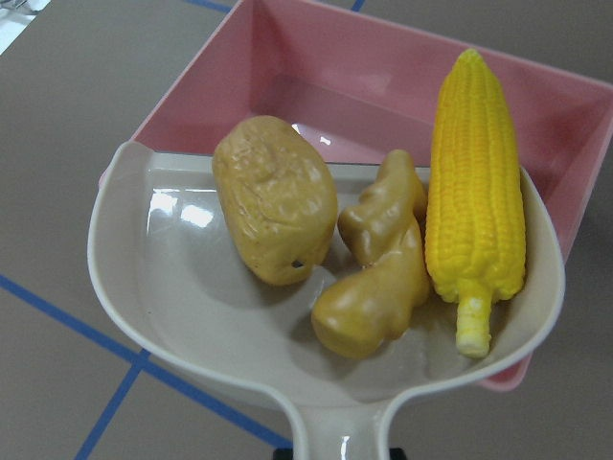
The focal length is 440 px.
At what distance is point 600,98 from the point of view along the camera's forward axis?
13.24 inches

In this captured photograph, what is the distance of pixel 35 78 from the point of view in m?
0.549

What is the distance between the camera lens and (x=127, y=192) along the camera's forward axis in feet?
0.774

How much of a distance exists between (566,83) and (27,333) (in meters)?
0.519

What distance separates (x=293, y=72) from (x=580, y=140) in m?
0.287

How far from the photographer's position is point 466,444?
33.8 centimetres

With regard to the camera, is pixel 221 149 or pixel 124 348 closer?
pixel 221 149

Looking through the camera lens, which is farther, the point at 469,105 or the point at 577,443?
the point at 577,443

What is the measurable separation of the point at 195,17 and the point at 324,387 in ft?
1.667

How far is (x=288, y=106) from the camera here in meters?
0.479

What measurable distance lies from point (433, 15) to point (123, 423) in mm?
521

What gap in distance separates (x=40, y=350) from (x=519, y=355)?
41.5 centimetres

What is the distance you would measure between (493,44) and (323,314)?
41.5 centimetres

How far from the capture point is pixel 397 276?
0.205 metres

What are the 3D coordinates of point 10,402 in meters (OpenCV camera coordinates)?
(-0.267, 0.154, 0.398)

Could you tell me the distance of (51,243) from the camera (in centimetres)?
45.6

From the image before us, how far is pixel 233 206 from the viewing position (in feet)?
0.698

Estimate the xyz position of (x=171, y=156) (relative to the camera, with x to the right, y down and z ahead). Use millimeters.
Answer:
(-77, -43, 253)

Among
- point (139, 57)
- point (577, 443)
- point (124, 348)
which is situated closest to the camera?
point (577, 443)

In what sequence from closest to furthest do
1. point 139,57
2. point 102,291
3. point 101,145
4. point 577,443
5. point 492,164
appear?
1. point 102,291
2. point 492,164
3. point 577,443
4. point 101,145
5. point 139,57

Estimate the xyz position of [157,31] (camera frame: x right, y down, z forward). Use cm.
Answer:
(-18.5, -25.0, 55.3)

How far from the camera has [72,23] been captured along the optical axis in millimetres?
578

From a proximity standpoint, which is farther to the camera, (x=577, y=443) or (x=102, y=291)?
(x=577, y=443)
